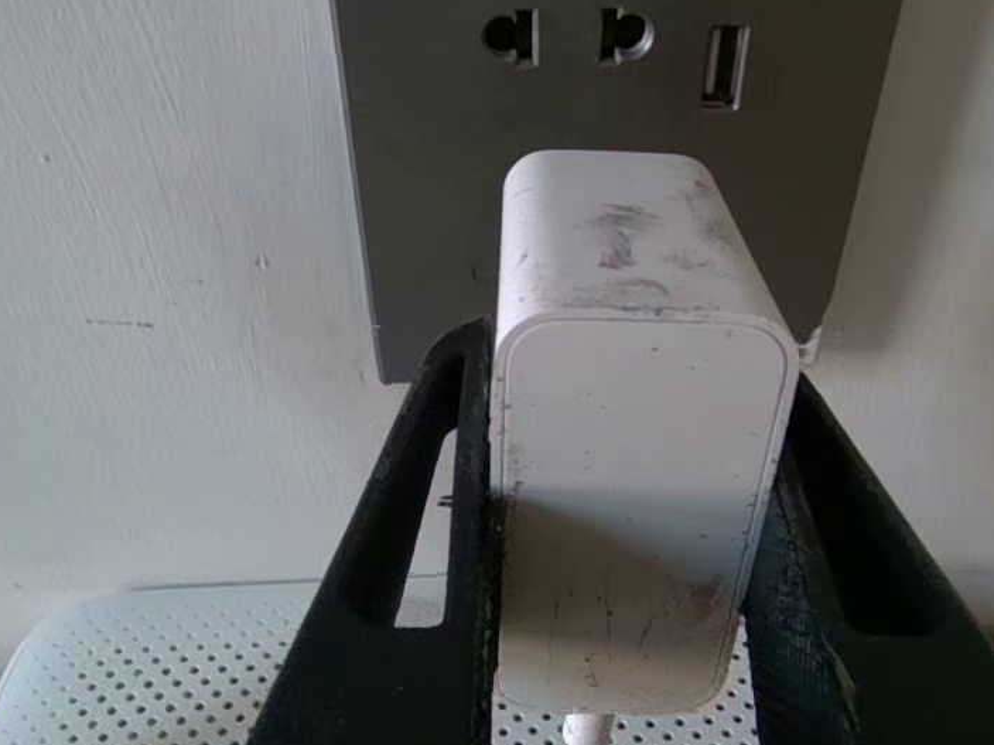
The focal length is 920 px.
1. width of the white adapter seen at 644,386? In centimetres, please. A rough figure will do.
roughly 3 cm
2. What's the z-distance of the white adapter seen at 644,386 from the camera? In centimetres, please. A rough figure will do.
Maybe 9 cm.
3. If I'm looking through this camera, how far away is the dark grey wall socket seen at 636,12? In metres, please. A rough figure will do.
That's 0.15 m.
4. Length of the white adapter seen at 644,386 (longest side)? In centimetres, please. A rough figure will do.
Looks like 7 cm.
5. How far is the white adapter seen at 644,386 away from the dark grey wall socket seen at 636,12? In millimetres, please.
About 86 mm.
